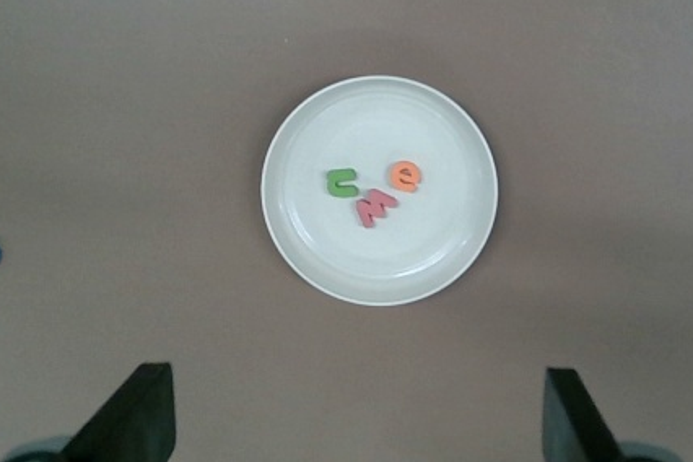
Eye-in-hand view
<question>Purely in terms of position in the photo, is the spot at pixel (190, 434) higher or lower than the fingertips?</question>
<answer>In the photo, the spot at pixel (190, 434) appears lower than the fingertips.</answer>
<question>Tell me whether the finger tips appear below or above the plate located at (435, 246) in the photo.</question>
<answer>The finger tips appear below the plate located at (435, 246) in the photo.</answer>
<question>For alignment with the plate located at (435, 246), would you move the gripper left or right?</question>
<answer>That's right.</answer>
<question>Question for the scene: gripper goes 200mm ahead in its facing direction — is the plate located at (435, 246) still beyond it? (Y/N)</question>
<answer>Y</answer>
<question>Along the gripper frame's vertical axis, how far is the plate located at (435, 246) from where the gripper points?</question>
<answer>Move the gripper 68mm down.</answer>
